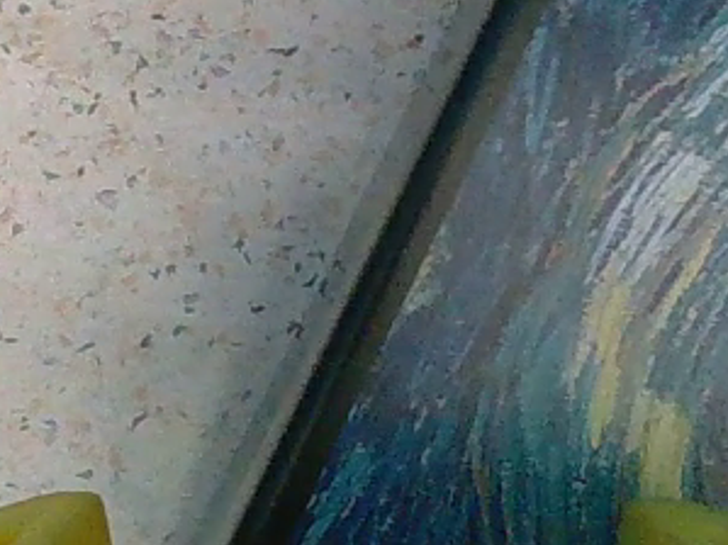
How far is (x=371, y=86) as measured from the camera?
0.17m

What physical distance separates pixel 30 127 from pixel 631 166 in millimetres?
115

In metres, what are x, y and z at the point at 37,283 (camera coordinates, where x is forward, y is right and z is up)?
(0.171, -0.059, -0.002)

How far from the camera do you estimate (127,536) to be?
0.17 m

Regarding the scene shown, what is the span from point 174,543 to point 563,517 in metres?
0.10

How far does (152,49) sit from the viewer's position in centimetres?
17.1

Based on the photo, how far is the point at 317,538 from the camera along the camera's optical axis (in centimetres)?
9.6

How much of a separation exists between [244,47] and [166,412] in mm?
68

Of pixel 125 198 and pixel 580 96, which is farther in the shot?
pixel 125 198

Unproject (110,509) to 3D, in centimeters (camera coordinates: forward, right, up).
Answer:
(17.4, -4.6, -4.3)

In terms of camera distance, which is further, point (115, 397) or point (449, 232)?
point (115, 397)

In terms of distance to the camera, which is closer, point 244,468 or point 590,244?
point 590,244

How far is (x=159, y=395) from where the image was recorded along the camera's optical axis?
17.4 centimetres

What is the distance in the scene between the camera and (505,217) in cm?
9.7

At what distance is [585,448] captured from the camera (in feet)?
0.32

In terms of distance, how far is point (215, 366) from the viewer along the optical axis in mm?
174

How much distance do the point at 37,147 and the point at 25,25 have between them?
0.074 ft

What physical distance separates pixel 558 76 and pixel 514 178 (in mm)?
12

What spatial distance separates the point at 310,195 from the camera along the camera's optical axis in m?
0.17

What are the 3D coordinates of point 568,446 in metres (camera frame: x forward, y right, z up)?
(0.098, 0.021, -0.017)
